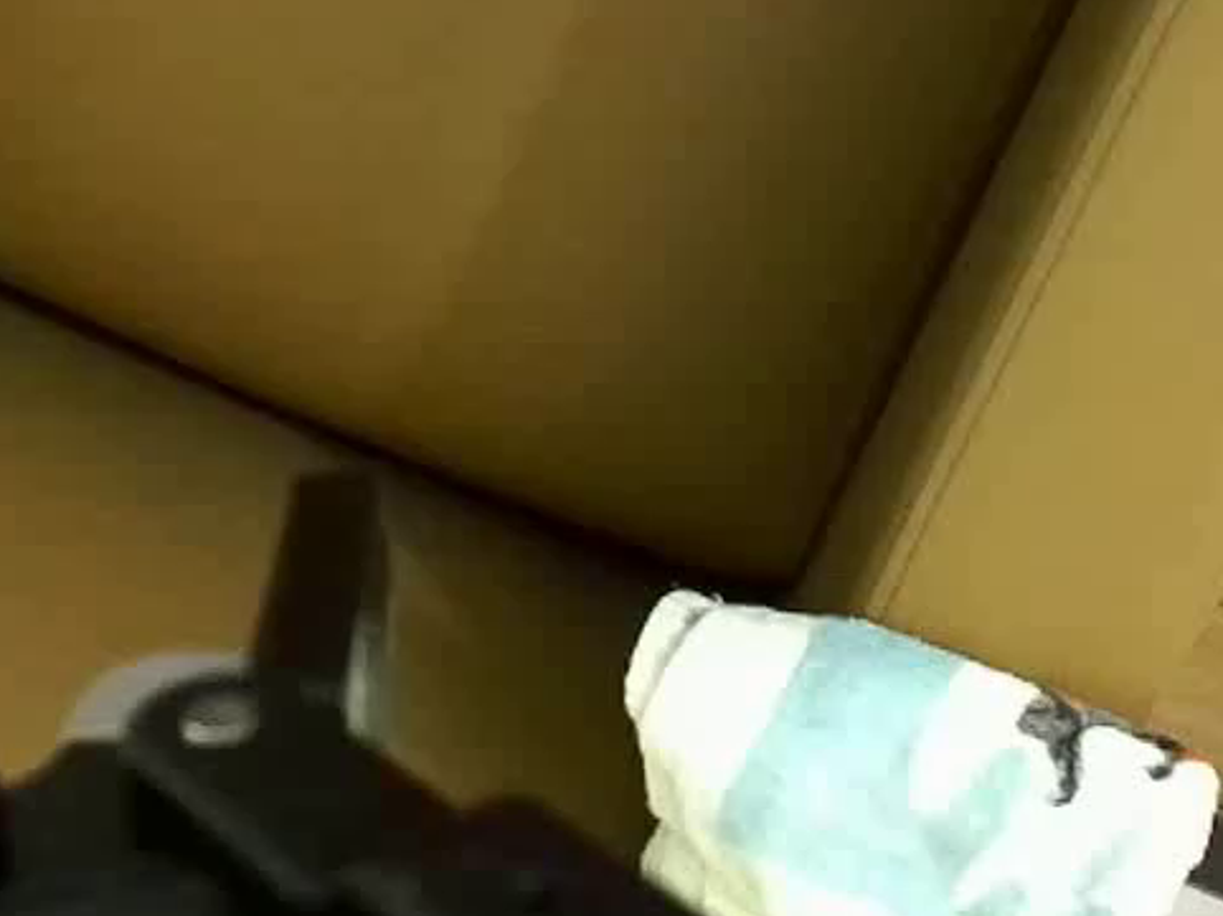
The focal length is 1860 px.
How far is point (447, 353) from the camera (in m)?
0.877
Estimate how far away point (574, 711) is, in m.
0.824
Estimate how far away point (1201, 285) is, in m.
0.560
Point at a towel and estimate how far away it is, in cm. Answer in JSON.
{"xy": [914, 770], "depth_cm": 59.4}
